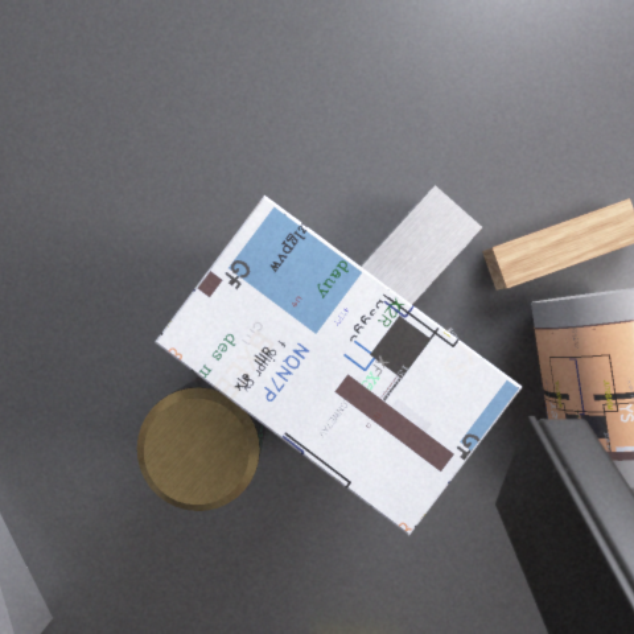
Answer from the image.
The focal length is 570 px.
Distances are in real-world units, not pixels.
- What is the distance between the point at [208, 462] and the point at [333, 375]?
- 73 mm
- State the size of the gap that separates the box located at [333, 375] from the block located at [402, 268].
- 11 mm
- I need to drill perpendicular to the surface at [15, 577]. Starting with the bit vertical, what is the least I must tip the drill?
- 90°
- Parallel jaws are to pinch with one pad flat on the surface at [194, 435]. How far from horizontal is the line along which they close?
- 90°
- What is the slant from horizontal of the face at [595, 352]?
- 34°
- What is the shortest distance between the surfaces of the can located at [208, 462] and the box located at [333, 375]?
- 6 mm
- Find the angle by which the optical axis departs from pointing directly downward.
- 3°
